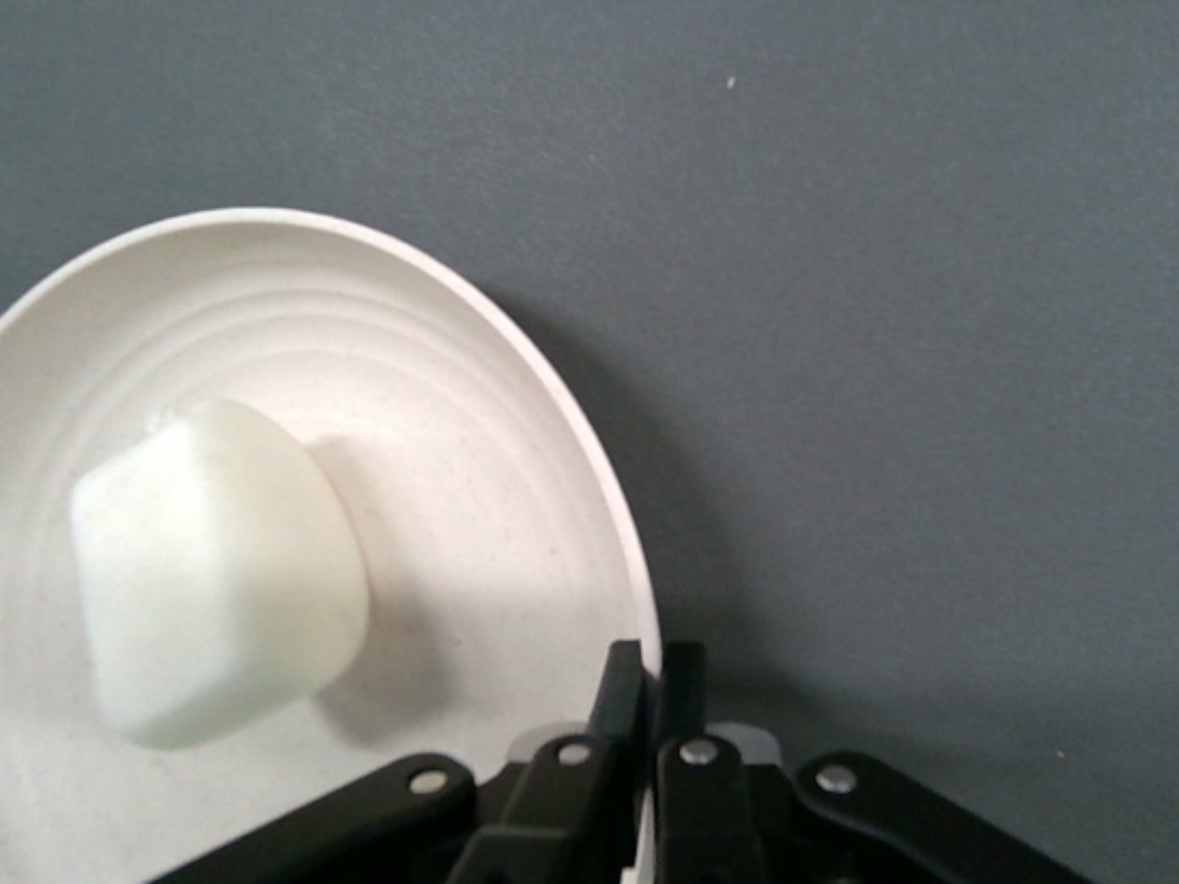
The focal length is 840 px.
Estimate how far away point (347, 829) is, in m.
0.103
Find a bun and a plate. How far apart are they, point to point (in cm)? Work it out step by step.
Bun: pixel (216, 568), depth ≈ 15.1 cm
Plate: pixel (452, 429), depth ≈ 18.2 cm
Offset in the image plane ≈ 4.3 cm
Depth offset = 18.2 − 15.1 = 3.1 cm
Straight-line distance = √(offset in the image plane² + depth offset²) = √(4.3² + 3.1²) = 5.3 cm
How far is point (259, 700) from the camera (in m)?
0.152
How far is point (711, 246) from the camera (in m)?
0.177
